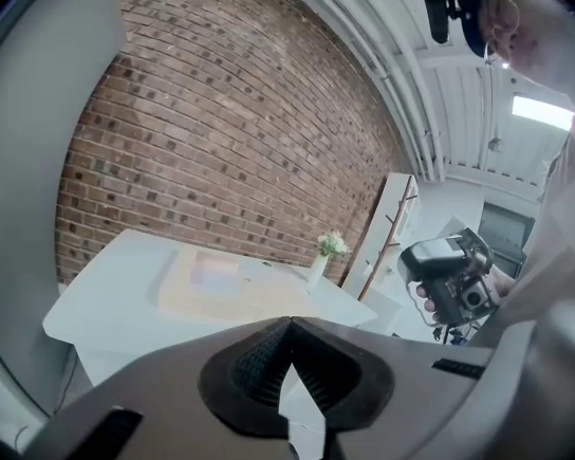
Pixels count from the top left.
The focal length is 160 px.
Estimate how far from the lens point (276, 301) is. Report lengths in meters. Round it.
Depth: 0.53 m.
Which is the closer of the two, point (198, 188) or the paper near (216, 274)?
That would be the paper near (216, 274).
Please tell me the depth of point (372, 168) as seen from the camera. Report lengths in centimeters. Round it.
The depth is 138 cm.
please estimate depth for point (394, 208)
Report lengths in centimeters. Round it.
135 cm or so.
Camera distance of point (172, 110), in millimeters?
Roughly 514 mm from the viewpoint.
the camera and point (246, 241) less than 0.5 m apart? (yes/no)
no
